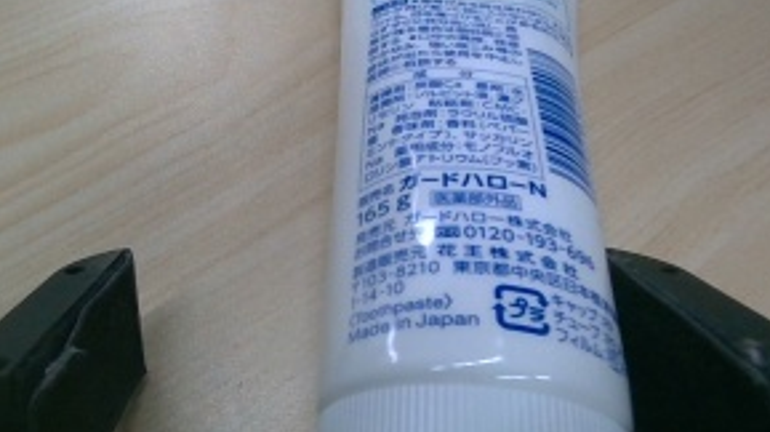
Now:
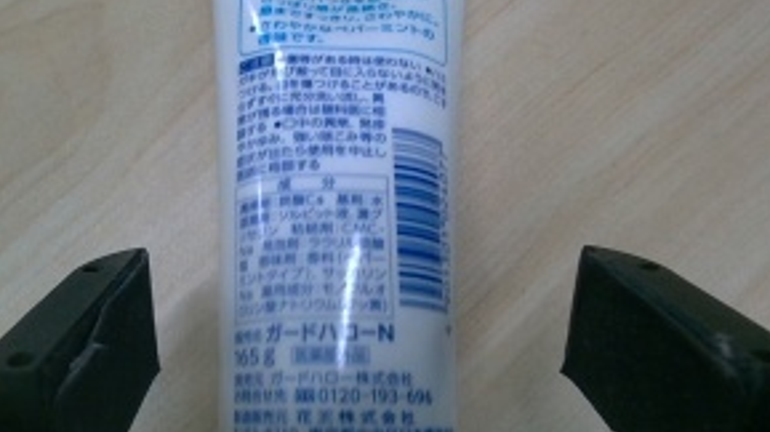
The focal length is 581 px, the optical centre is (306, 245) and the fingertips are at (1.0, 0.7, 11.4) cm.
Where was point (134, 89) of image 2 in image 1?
[256, 64]
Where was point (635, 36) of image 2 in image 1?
[743, 67]
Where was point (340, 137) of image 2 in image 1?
[476, 47]
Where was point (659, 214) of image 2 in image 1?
out of view
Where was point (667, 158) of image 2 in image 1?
out of view
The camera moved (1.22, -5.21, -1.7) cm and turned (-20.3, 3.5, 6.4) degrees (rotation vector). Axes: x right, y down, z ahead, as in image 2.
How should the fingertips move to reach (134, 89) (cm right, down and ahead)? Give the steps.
Same point in image 1: (256, 64)
Lens distortion: small
Without the rotation = (256, 64) rotated by (20.3, -3.5, -6.4) degrees = (168, -194)
Disparity in y = -194 - 89 = -283 px
Pixels from centre = -194 - 245 = -439 px
Depth = (focal length * move down - pixels from centre * move ahead) / disparity = (581 * (-5.21) - (-439) * (-1.7)) / (-283) = (-3027.01 - 746.3) / (-283) = -3773.31 / (-283) = 13.3 cm
Right of the camera = (x - centre x) * depth / focal length = (134 - 306) * 13.3 / 581 = -3.9 cm
Down from the camera = (y - centre y) * depth / focal length = (89 - 245) * 13.3 / 581 = -3.6 cm
Offset = (right, down, depth) - fingertips = (-3.9, -3.6, 13.3) - (1.0, 0.7, 11.4) = (-4.9, -4.3, 1.9) cm
Is that point where the fingertips would close? no
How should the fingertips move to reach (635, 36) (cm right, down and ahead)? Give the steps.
Same point in image 1: (743, 67)
Lens distortion: small
Without the rotation = (743, 67) rotated by (20.3, -3.5, -6.4) degrees = (737, -241)
Disparity in y = -241 - 36 = -277 px
Pixels from centre = -241 - 245 = -486 px
Depth = (focal length * move down - pixels from centre * move ahead) / disparity = (581 * (-5.21) - (-486) * (-1.7)) / (-277) = (-3027.01 - 826.2) / (-277) = -3853.21 / (-277) = 13.9 cm
Right of the camera ≈ 8.0 cm
Down from the camera ≈ -5.1 cm
Offset = (right, down, depth) - fingertips = (8.0, -5.1, 13.9) - (1.0, 0.7, 11.4) = (7.0, -5.8, 2.5) cm
Is that point where the fingertips would close? no
